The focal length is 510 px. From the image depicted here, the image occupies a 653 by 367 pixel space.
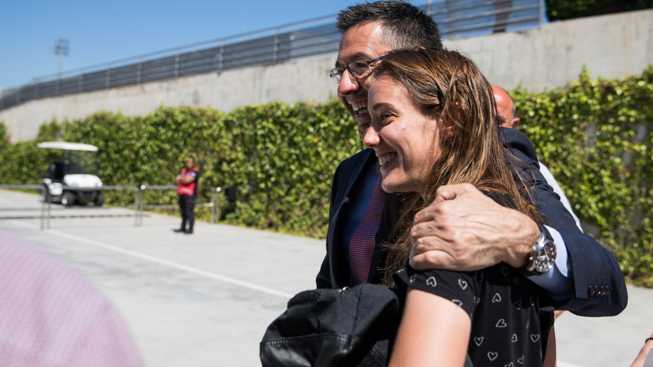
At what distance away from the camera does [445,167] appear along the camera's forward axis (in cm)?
130

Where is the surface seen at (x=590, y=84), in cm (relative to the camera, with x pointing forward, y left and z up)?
(776, -405, 153)

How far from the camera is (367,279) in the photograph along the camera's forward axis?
1.63 metres

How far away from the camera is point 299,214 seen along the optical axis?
11928 mm

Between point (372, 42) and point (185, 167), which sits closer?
point (372, 42)

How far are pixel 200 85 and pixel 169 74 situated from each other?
262 centimetres

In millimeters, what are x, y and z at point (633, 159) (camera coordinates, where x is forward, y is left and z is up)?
(7373, -4475, 349)

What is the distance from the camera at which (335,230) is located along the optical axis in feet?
6.19

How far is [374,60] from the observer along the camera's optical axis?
2.12 m

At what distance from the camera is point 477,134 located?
129 centimetres

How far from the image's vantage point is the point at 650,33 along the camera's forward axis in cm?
753

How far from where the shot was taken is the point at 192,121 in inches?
585

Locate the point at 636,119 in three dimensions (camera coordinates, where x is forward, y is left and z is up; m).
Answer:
(7.29, -4.46, 0.92)

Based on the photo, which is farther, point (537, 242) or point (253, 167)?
point (253, 167)

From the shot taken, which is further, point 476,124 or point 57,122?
point 57,122

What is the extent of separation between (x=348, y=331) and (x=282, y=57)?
13825 mm

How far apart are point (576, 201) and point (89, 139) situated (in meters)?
17.6

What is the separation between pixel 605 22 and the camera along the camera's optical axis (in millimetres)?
7989

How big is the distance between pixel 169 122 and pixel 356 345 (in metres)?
15.5

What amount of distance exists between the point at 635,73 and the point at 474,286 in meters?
8.03

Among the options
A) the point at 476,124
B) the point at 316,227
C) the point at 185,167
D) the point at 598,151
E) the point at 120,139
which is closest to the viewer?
the point at 476,124

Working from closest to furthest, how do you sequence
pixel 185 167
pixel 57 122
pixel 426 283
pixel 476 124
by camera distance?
pixel 426 283 < pixel 476 124 < pixel 185 167 < pixel 57 122

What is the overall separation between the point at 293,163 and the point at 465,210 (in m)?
11.0
